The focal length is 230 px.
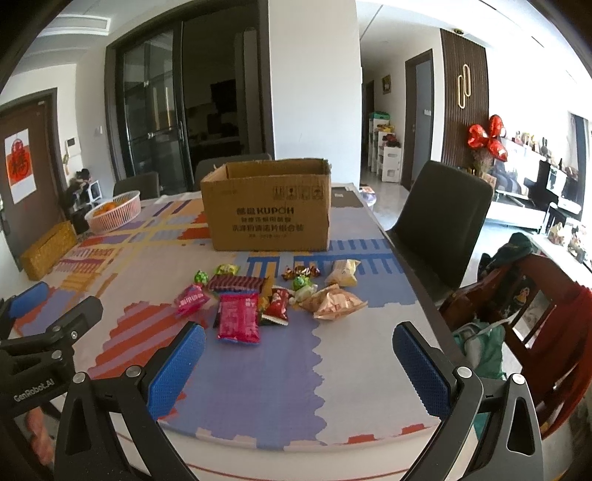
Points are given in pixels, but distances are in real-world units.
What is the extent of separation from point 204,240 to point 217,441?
419mm

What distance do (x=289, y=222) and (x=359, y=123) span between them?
1.297 m

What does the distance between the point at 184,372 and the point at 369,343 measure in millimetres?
230

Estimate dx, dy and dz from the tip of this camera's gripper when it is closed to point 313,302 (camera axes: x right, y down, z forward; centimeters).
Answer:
(1.8, 2.5, 16.2)

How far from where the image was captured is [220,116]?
10.087 feet

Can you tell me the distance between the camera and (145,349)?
0.243 metres

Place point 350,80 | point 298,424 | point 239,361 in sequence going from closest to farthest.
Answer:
point 298,424 < point 239,361 < point 350,80

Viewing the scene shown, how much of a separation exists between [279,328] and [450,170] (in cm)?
77.8

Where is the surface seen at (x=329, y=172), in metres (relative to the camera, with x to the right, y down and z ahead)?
(0.049, -0.138, 0.362)

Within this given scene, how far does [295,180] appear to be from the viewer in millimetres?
350

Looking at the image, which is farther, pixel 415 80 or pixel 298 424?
pixel 415 80

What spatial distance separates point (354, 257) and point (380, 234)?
117mm

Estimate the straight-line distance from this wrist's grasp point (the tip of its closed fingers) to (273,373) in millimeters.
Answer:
141

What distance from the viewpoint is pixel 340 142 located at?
4.570 ft

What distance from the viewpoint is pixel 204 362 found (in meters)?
0.238

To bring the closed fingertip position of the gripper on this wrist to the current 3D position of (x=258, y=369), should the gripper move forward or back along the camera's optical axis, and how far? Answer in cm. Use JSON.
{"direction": "forward", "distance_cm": 10.4}

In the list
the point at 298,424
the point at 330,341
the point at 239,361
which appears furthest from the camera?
the point at 330,341

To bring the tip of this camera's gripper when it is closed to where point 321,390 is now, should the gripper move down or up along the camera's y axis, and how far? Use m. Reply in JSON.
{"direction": "down", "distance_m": 0.106}

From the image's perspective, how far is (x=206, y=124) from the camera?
10.257 ft

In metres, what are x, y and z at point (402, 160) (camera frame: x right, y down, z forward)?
(1.643, -1.509, 3.162)

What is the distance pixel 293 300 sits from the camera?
315 mm

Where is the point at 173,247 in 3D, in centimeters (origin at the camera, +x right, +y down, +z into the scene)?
(-29.2, -1.7, 47.1)

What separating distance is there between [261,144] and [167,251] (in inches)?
53.66

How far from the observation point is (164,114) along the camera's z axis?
4.452 feet

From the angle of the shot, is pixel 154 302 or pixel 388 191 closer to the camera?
pixel 154 302

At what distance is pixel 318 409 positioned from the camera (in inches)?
7.41

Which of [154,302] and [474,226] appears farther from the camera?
[474,226]
